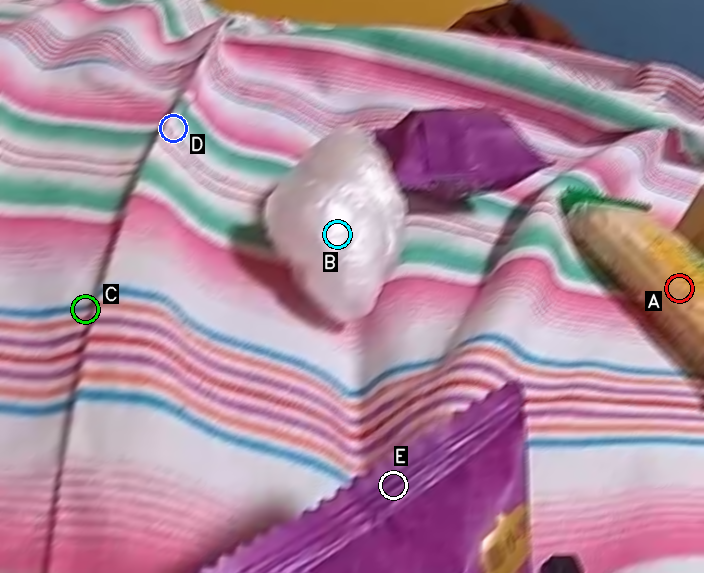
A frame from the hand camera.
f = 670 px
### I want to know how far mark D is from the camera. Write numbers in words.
Twenty-two centimetres.

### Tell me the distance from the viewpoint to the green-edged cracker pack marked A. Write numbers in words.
Twenty-two centimetres.

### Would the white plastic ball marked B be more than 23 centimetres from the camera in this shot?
No.

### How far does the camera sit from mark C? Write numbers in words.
Sixteen centimetres.

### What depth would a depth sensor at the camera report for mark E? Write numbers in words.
Nine centimetres.

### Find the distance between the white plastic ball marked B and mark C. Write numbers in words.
Seven centimetres.

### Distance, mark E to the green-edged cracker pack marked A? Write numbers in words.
Eighteen centimetres.

